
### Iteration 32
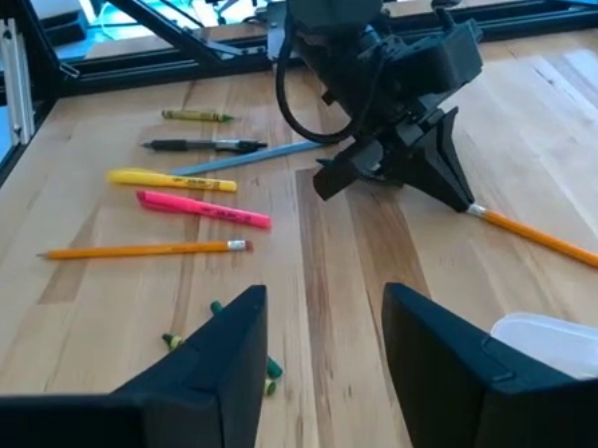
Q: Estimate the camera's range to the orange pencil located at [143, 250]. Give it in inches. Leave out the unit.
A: 14.2
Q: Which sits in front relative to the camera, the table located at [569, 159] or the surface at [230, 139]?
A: table located at [569, 159]
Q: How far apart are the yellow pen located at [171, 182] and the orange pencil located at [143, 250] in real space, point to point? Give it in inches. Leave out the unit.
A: 3.4
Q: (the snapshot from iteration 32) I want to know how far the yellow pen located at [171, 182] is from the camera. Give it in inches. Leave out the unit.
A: 16.5
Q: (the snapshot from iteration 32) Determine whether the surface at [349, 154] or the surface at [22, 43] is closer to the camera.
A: surface at [349, 154]

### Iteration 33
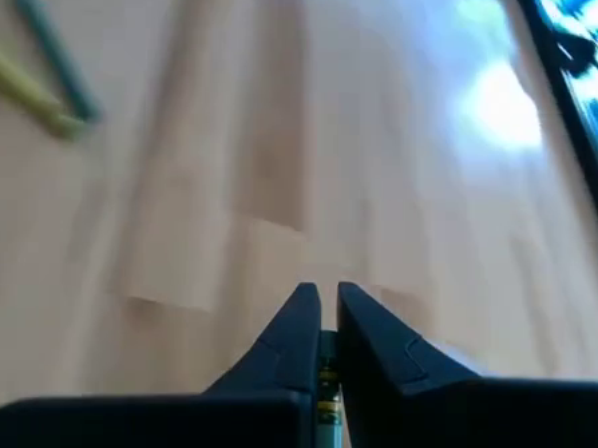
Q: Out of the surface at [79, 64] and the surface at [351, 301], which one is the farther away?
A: surface at [79, 64]
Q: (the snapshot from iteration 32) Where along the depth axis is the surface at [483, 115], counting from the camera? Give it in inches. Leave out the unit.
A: 18.1
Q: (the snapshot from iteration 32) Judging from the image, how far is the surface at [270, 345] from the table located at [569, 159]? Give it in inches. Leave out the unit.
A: 12.4
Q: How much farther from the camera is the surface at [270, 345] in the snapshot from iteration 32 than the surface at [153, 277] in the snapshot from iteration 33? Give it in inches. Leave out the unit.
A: 4.9
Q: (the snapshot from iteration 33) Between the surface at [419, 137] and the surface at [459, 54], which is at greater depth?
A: surface at [459, 54]
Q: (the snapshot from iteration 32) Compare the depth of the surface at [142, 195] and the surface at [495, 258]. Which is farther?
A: surface at [142, 195]
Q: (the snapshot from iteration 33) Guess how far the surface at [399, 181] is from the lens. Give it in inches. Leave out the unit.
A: 11.0
